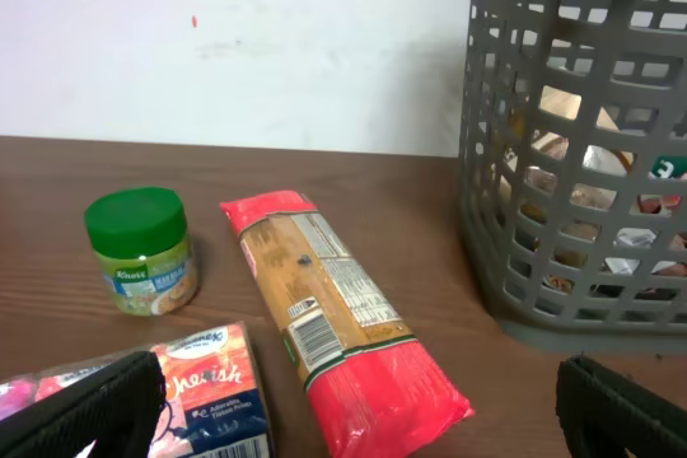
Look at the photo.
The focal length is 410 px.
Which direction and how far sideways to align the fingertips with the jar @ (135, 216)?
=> left 0.159 metres
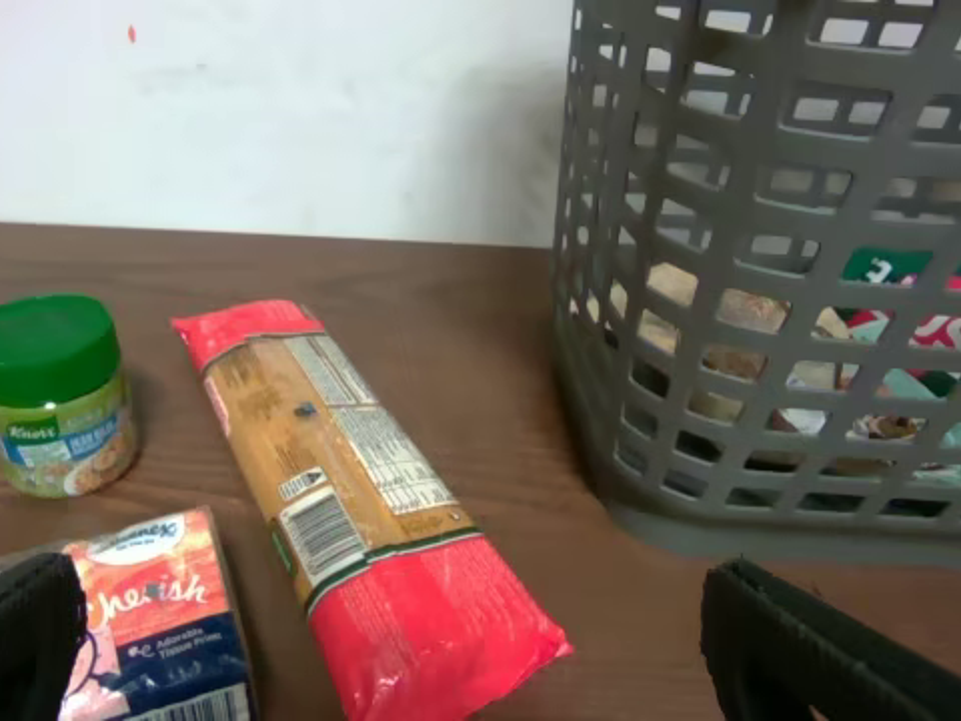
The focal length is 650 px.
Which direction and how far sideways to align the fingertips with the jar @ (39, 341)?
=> left 0.159 metres
